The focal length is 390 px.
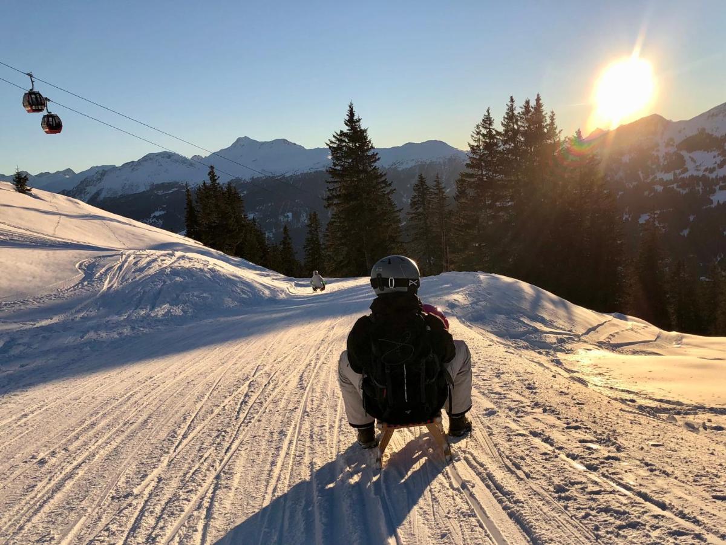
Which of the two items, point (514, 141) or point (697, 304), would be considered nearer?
point (514, 141)

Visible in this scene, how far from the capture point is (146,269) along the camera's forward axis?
1318 centimetres

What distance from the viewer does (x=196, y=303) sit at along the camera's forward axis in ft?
39.4

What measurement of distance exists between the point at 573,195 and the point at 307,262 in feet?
118

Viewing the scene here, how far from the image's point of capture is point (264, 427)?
418cm

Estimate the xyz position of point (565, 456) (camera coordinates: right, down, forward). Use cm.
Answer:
(164, 149, 317)

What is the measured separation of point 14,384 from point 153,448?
149 inches

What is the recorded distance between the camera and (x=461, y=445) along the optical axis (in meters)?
3.52

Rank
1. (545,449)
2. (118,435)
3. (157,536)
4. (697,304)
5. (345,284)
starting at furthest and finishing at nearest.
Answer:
(697,304) > (345,284) > (118,435) > (545,449) > (157,536)

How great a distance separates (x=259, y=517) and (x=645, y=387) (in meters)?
5.08

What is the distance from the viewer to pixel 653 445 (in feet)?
10.7

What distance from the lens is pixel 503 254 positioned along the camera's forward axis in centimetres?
3319

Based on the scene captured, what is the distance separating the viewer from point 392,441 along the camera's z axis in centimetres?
374

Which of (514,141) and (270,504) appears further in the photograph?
(514,141)

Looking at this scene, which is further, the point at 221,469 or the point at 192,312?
the point at 192,312

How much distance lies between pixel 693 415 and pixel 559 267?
106 feet

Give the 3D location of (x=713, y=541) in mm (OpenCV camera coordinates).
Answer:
(1893, 1449, 2115)

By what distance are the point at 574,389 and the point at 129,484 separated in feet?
16.3

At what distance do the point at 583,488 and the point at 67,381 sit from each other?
6935 mm

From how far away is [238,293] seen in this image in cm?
1392

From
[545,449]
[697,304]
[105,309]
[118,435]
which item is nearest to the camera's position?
[545,449]

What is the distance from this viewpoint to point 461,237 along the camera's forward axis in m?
36.7

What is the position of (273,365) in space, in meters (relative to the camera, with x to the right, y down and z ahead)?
(-1.51, 1.57, 6.63)
